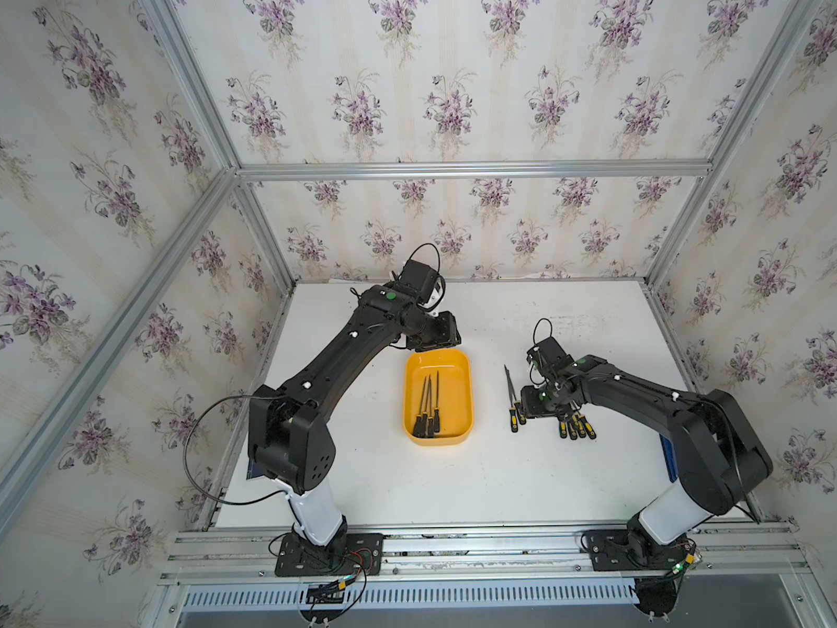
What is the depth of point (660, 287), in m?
1.258
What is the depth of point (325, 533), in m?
0.622
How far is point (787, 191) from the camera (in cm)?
78.8
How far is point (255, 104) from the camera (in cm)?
85.7
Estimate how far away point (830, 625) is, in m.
0.690
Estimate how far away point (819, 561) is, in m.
0.721
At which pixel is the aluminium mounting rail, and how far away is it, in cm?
(532, 552), 76.4 cm
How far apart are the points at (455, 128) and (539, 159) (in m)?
0.227
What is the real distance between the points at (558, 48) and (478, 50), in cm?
16.7
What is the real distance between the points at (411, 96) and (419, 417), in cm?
74.1
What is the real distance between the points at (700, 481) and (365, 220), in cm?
97.7
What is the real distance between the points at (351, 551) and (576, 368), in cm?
56.0
